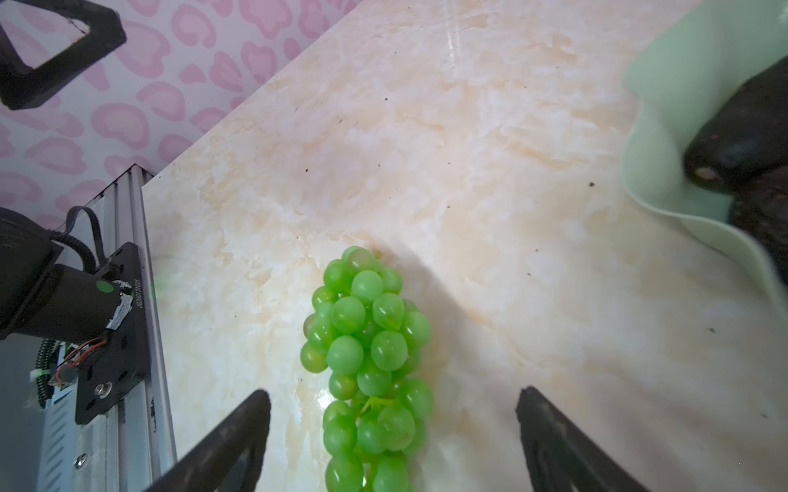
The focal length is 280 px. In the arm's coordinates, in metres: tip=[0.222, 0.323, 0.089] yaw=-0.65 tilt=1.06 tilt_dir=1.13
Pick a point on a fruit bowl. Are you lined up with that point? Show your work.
Fruit bowl: at (718, 33)
Going straight down, the gripper lands at: (426, 410)
Gap right in the image ≈ 0.186 m
Gap up in the image ≈ 0.167 m
Image right, in the arm's axes = (cos(yaw), sin(yaw)) = (cos(-0.65), sin(-0.65)) = (0.796, -0.605)
Image up, in the arm's axes = (-sin(yaw), cos(yaw)) = (0.605, 0.796)
Move = gap right * image right + gap up * image up = 0.186 * (0.796, -0.605) + 0.167 * (0.605, 0.796) = (0.249, 0.020) m
Target = tip + move = (0.222, 0.323) + (0.249, 0.020) = (0.471, 0.343) m
Length of the move = sqrt(0.249^2 + 0.020^2) = 0.250 m
Lined up (within 0.02 m)? 0.250 >= 0.02, so no
